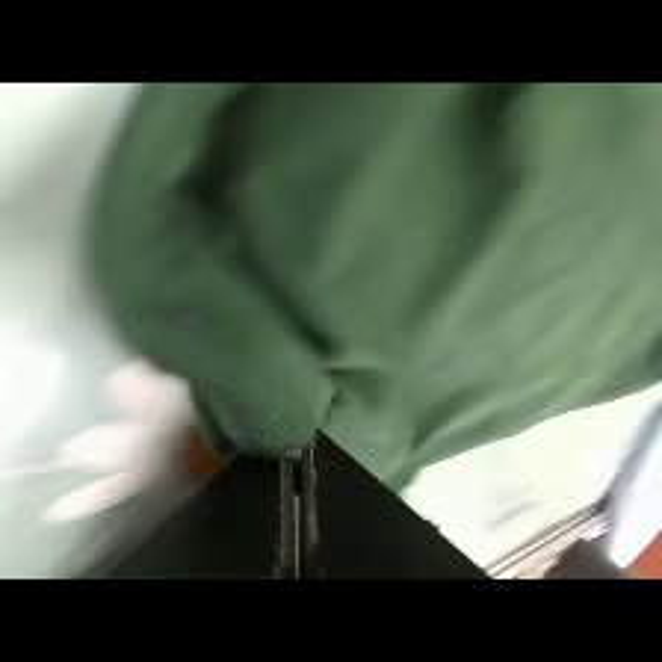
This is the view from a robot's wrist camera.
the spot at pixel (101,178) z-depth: 16.0 cm
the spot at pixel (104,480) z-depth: 21.0 cm
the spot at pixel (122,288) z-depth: 17.8 cm
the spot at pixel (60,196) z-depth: 15.6 cm
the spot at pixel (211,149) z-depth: 17.2 cm
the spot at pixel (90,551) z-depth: 22.2 cm
